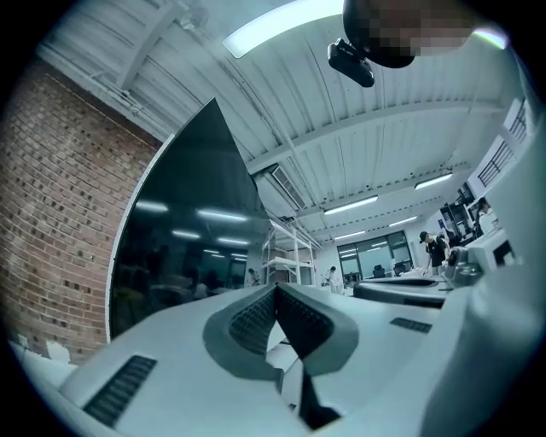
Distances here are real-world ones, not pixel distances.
From pixel (334, 123) to pixel (311, 235) it is 3.97 m.
The range from the camera to pixel (380, 258) is 4.28 m.
Seen from the camera, pixel (296, 107) lies at a depth of 1.22 m.
Out of pixel (350, 255) and pixel (334, 123), the one further from the camera is pixel (350, 255).
The estimated depth of pixel (311, 235) from the camera is 4.77 m.
